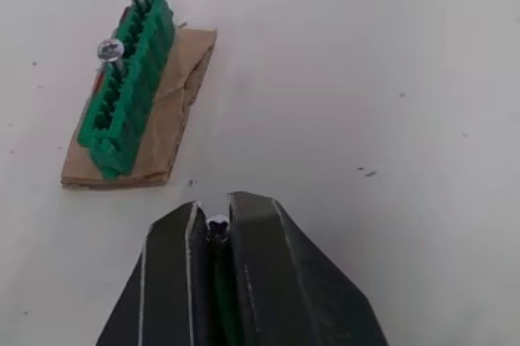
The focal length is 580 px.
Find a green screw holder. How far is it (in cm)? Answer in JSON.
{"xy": [123, 99], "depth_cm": 12.7}
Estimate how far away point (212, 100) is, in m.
0.13
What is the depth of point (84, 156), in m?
0.13
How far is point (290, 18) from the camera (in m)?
0.14
